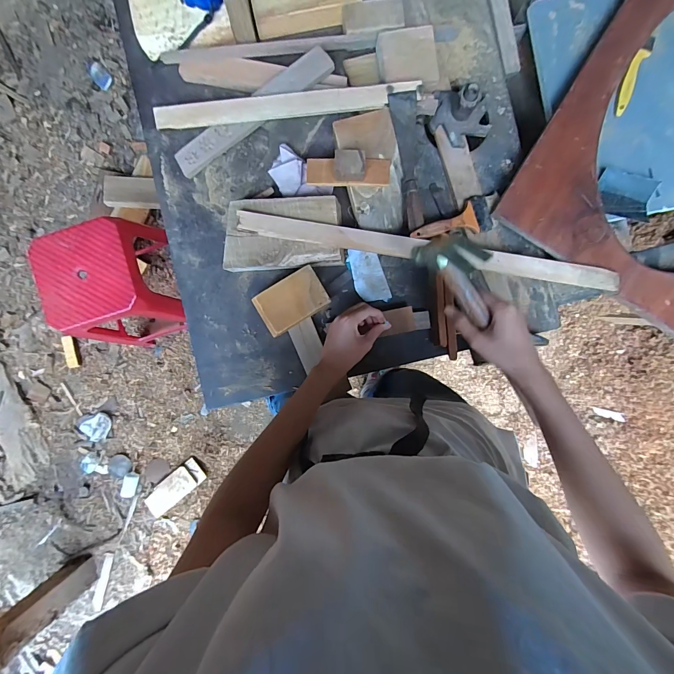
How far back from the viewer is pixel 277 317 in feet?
1.82

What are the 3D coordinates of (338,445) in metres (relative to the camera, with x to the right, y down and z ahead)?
(0.002, 0.133, 0.414)

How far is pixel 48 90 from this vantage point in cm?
141.6

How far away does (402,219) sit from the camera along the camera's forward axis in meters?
0.59

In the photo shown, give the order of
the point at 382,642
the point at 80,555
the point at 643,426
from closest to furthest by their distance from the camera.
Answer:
the point at 382,642, the point at 643,426, the point at 80,555

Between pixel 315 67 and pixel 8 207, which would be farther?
pixel 8 207

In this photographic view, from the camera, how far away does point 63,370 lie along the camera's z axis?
53.56 inches

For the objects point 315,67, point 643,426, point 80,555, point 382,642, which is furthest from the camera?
point 80,555

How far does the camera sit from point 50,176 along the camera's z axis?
1407mm

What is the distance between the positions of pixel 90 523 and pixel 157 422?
0.49 meters

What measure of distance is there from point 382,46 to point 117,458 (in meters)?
1.58

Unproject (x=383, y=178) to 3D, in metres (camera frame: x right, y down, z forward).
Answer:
(0.076, -0.261, 0.556)

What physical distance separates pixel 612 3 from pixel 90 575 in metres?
2.21

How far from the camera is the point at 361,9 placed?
0.58 meters

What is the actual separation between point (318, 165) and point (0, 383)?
5.327 ft

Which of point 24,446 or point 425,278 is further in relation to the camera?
point 24,446

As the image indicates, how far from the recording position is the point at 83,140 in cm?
138.5

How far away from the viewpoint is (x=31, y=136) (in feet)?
4.66

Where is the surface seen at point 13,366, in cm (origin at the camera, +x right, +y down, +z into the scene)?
(-131.2, 12.1, 137.1)

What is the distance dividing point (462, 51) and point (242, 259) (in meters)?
0.54

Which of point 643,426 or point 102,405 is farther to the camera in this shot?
point 102,405

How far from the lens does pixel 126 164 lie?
1389 mm

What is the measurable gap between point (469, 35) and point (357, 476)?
755 mm
